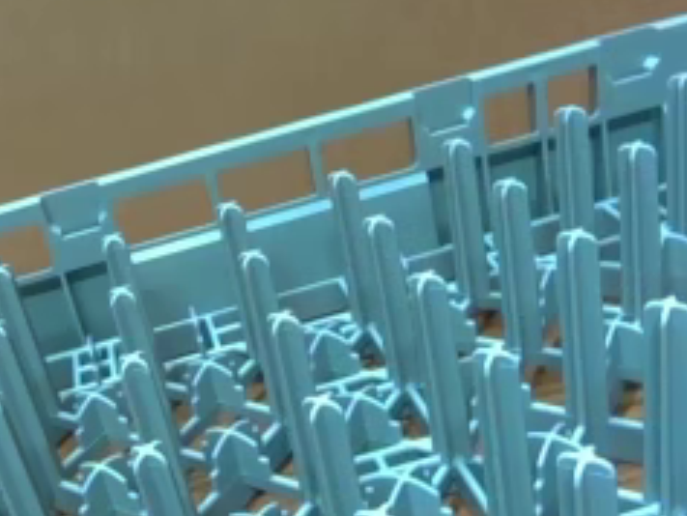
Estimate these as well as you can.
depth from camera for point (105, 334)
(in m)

I'd estimate 0.470 meters.

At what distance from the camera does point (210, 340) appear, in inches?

Maybe 19.0 inches.

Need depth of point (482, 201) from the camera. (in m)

Roughly 0.498 meters.

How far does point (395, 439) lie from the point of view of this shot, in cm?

I'd estimate 39.0 centimeters.

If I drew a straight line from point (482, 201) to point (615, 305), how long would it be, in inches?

Around 3.2 inches.

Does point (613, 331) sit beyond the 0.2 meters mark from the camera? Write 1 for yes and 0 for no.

1

